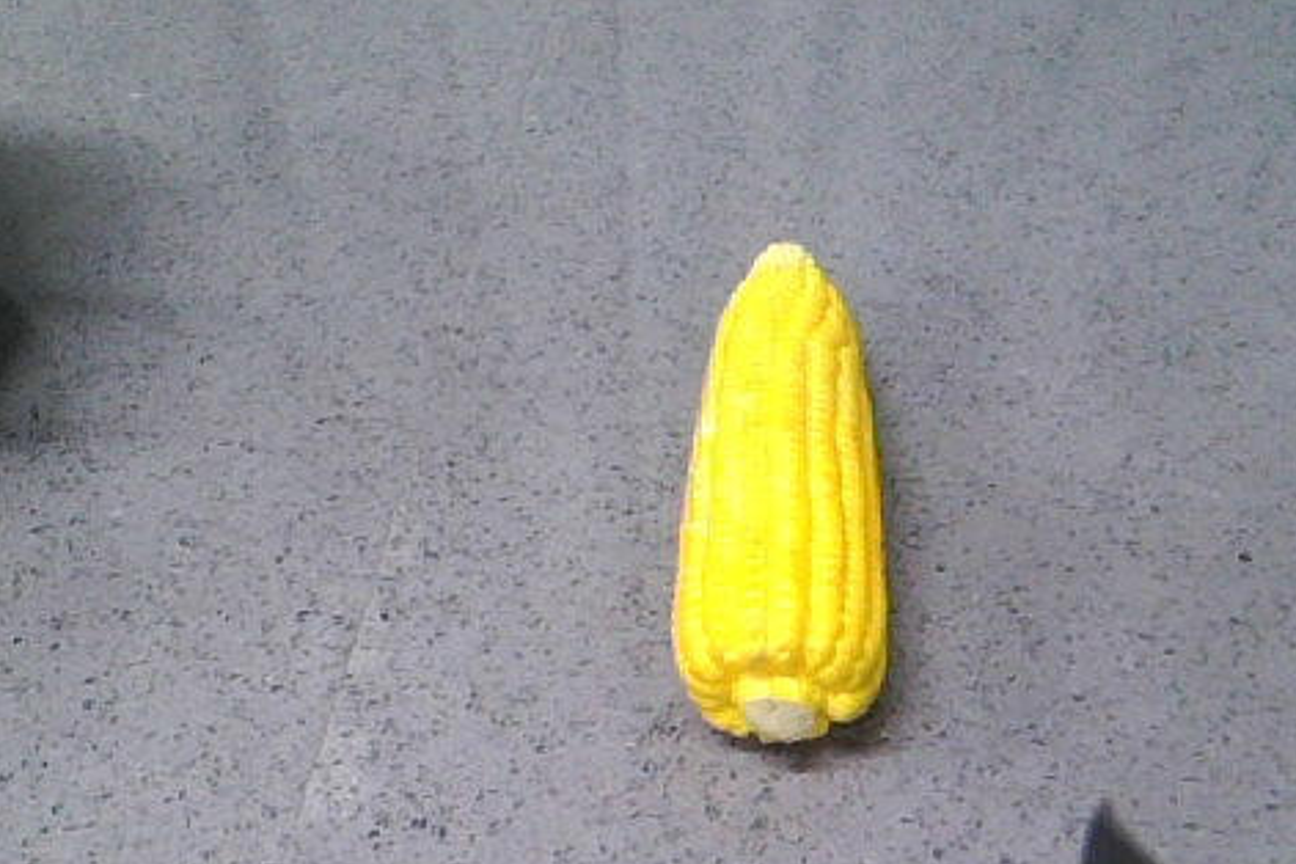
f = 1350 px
Input: Could a parallel gripper set to 80 millimetres close around the corn? Write 1 for yes and 0 for no.
Output: 1
Input: Tell me the distance from the viewpoint to the corn. (Unit: millimetres) Leave out the unit.
Output: 306
